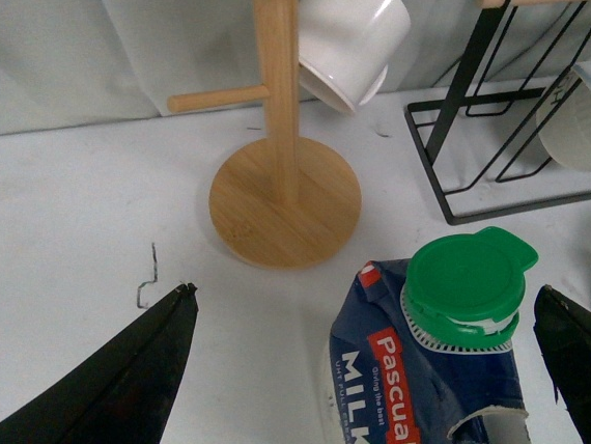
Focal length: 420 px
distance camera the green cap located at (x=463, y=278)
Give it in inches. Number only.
4.3
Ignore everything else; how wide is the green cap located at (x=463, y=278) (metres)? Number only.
0.029
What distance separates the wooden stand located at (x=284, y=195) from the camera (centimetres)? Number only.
32.2
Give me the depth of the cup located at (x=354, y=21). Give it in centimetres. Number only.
23.3
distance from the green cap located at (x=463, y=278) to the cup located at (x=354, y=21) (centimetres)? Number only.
17.6
